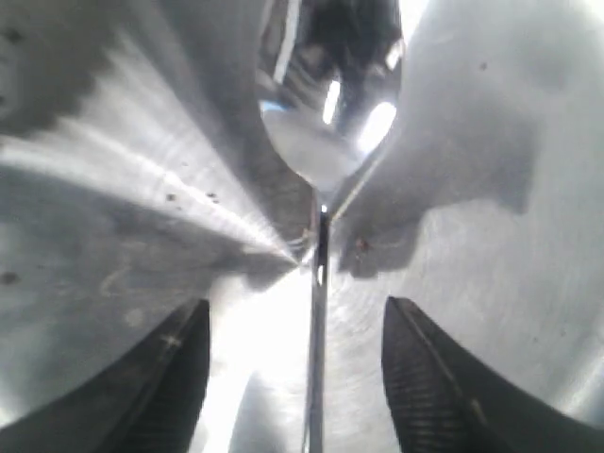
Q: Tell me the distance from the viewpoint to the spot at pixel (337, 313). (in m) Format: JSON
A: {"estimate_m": 0.15}
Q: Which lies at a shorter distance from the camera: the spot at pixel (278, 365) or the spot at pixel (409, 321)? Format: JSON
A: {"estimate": "spot at pixel (409, 321)"}
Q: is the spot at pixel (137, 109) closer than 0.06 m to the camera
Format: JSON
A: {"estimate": false}
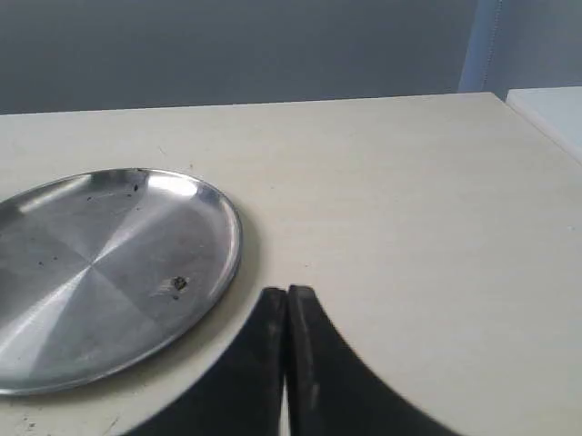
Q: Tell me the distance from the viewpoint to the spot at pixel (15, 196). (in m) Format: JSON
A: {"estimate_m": 0.45}
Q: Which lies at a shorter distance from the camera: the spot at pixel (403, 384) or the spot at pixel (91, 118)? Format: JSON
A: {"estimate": "spot at pixel (403, 384)"}
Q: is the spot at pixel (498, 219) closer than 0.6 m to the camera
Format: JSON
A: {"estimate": true}
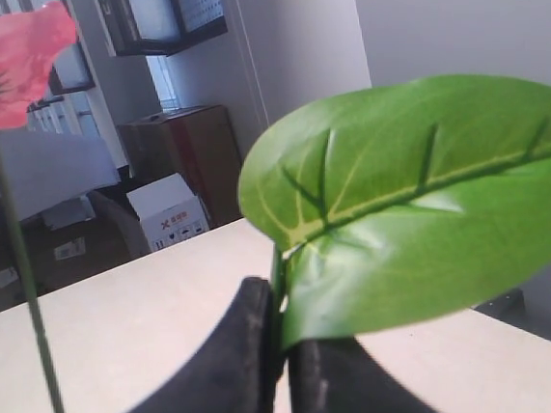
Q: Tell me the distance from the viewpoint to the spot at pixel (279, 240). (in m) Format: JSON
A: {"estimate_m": 0.10}
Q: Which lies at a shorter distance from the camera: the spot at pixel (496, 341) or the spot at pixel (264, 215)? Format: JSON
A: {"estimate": "spot at pixel (264, 215)"}
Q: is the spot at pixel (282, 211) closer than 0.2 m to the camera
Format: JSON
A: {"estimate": true}
